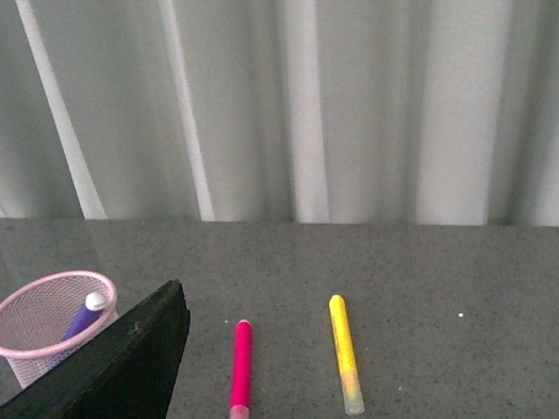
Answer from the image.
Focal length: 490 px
Someone behind the camera is looking at the purple pen seen at (x=95, y=304). Which way should they turn their head to see the pink pen seen at (x=242, y=369), left or right?
=> right
If my eyes are on the pink pen seen at (x=242, y=369) and I'm where the camera is, should I glance right or left to spot the purple pen seen at (x=95, y=304)?
=> left
